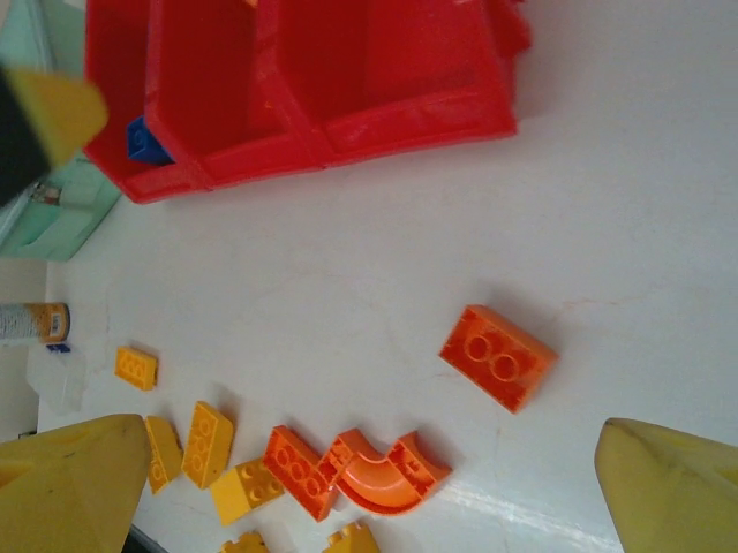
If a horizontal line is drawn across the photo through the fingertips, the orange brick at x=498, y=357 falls above it.
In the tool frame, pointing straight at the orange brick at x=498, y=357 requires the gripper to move down.
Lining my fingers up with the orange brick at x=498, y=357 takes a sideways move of 6.1 cm to the right.
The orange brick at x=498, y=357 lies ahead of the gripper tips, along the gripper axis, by 11.0 cm.
